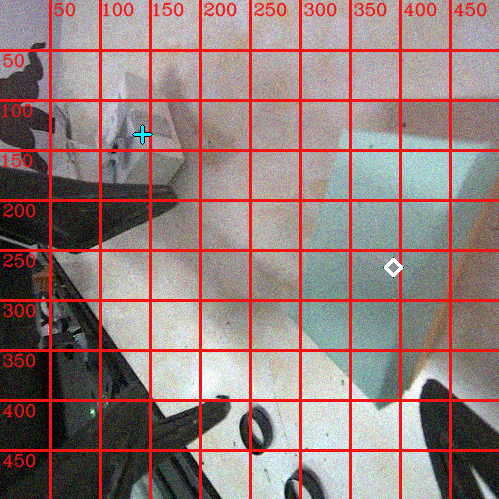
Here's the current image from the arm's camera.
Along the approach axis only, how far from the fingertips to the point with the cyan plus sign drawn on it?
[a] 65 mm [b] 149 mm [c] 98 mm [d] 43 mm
[b]
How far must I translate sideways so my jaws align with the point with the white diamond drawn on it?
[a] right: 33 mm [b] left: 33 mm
[a]
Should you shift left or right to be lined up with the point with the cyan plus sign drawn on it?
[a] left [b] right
[a]
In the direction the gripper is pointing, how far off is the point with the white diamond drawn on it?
11 mm.
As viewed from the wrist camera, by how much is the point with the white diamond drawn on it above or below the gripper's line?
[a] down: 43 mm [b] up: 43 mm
[b]
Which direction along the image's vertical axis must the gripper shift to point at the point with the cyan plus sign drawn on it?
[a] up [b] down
[a]
